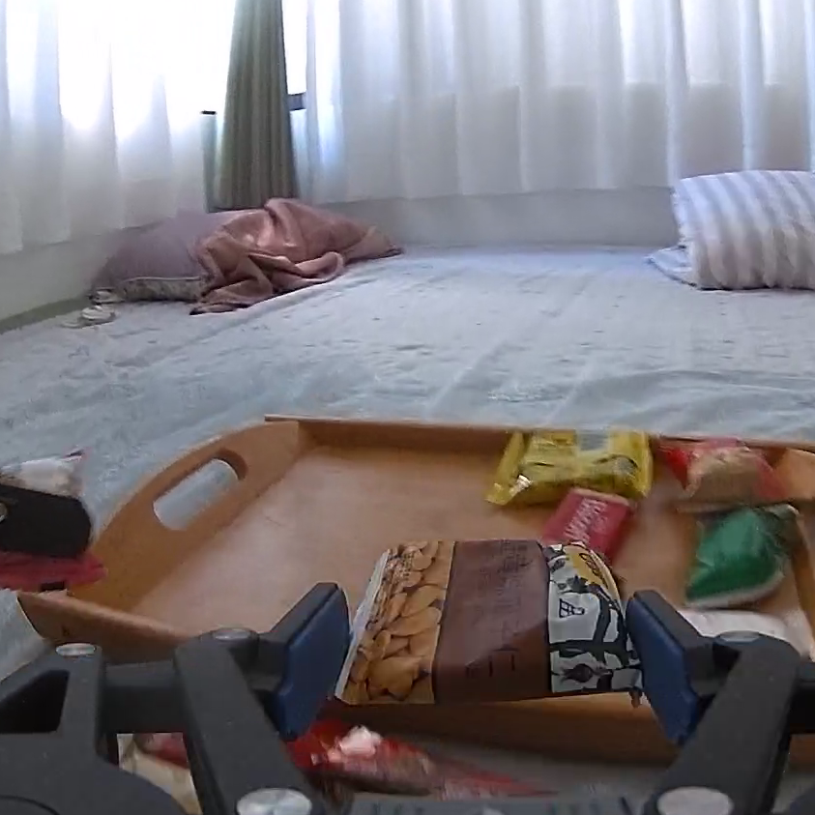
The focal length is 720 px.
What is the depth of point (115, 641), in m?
0.258
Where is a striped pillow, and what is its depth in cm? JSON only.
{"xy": [794, 231], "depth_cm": 112.5}
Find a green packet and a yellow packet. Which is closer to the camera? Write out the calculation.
Green packet: at (745, 545), depth ≈ 29.4 cm
Yellow packet: at (541, 467), depth ≈ 40.1 cm
Depths: 29.4 < 40.1
Closer: green packet
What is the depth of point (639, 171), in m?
1.611
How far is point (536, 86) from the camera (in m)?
1.603
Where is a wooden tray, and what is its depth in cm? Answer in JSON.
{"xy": [321, 493], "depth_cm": 41.1}
